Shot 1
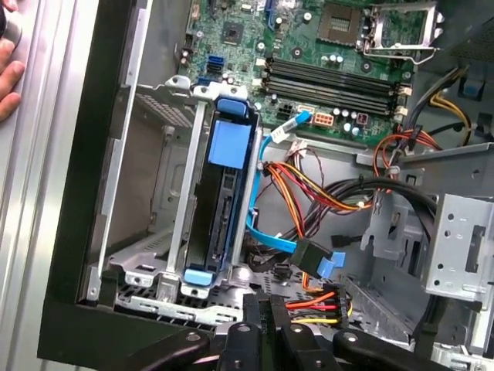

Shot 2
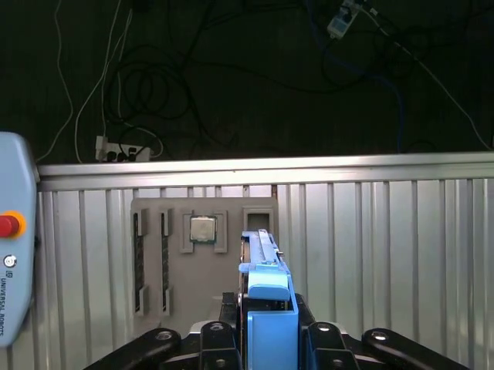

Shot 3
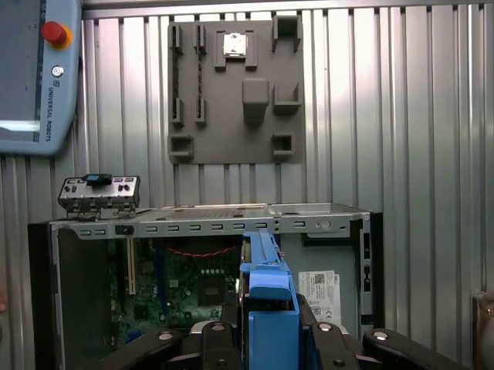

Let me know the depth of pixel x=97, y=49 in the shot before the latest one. 127.1 centimetres.
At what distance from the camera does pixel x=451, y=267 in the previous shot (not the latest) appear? The camera is 43.6 centimetres from pixel x=451, y=267 in the previous shot (not the latest).
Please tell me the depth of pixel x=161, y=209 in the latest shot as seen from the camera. Its depth is about 45.2 centimetres.
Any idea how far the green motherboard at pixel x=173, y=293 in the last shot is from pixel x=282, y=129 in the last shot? Around 30.2 centimetres, point to point.
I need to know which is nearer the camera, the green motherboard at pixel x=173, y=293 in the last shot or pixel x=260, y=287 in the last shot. Closer: pixel x=260, y=287 in the last shot
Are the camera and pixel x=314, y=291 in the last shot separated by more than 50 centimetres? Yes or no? No
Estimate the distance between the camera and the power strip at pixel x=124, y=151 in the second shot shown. Maybe 127.5 centimetres.
